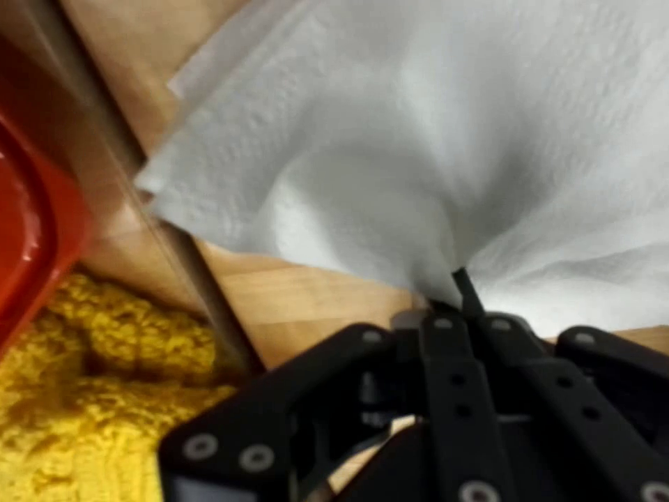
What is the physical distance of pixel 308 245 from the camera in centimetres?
14.7

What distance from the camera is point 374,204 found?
0.14m

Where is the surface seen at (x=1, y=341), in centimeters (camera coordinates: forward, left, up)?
(16.5, 10.4, -2.8)

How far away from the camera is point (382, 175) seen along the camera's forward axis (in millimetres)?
141

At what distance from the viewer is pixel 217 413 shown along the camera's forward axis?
0.10 metres

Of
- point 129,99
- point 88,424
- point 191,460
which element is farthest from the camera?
point 88,424

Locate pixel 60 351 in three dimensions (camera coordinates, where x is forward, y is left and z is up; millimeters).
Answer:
(182, 95, -35)

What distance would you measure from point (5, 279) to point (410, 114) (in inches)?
4.80

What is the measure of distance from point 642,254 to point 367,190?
0.269 feet

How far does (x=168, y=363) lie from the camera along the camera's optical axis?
0.629 feet

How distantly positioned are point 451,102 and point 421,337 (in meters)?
0.06

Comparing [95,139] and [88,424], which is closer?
[95,139]

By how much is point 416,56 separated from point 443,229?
0.05 m

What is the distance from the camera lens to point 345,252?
0.477 ft

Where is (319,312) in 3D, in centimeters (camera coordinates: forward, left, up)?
(19.2, 0.5, -2.3)

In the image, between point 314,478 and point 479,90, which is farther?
point 479,90

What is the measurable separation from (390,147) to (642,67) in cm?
6.3

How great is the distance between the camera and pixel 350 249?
0.475 feet

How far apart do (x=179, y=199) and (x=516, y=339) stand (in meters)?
0.10

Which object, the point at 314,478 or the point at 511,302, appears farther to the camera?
the point at 511,302

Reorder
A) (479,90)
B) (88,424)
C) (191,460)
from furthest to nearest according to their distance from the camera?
(88,424)
(479,90)
(191,460)

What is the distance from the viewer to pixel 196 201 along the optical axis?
0.15 m

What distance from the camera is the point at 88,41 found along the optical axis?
139 millimetres
